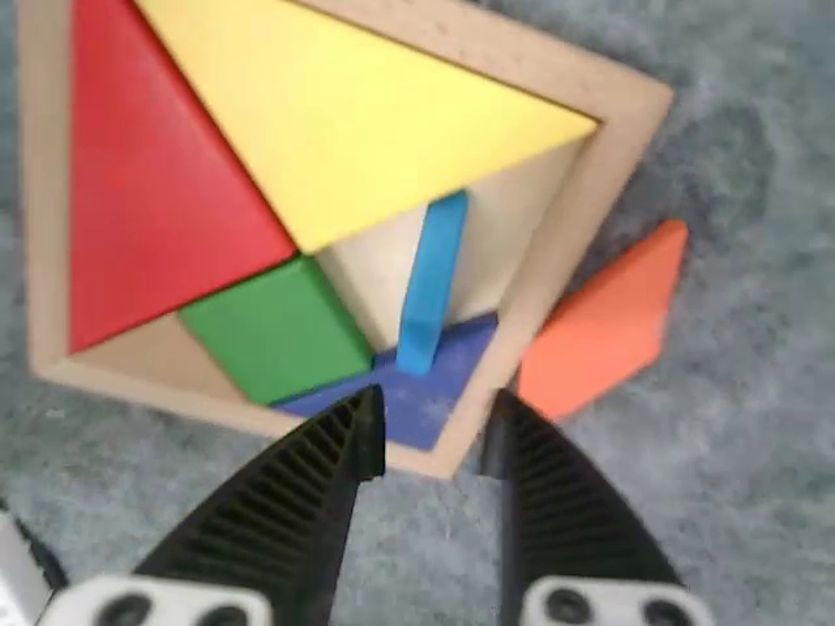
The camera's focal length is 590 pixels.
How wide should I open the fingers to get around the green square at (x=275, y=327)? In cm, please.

3.7 centimeters.

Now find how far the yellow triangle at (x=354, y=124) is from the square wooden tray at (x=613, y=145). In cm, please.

5.3 centimeters.

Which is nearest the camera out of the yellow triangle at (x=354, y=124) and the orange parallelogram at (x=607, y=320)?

The yellow triangle.

